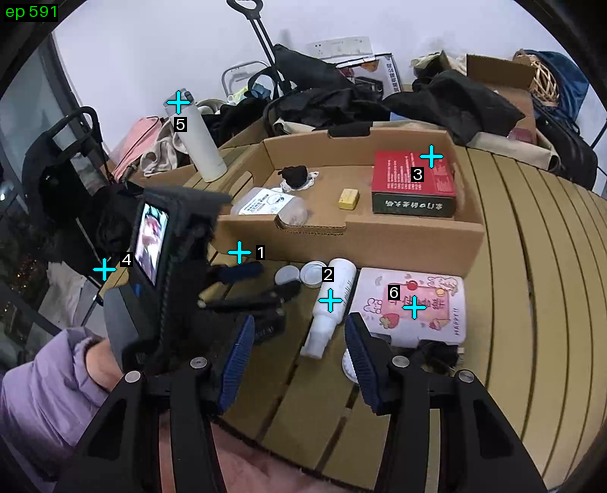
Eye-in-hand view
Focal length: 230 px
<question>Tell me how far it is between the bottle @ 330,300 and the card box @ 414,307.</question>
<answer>~7.4 cm.</answer>
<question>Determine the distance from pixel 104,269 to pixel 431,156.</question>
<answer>~108.0 cm.</answer>
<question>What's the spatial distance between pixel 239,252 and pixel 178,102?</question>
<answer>~34.3 cm.</answer>
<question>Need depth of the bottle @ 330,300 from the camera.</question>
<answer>~20.1 cm.</answer>
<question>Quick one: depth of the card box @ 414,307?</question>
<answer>~18.0 cm.</answer>
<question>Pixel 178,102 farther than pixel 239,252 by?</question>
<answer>~4.6 cm.</answer>
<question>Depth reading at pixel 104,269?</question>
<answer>~69.6 cm.</answer>
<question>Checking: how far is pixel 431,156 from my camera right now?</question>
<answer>~26.7 cm.</answer>
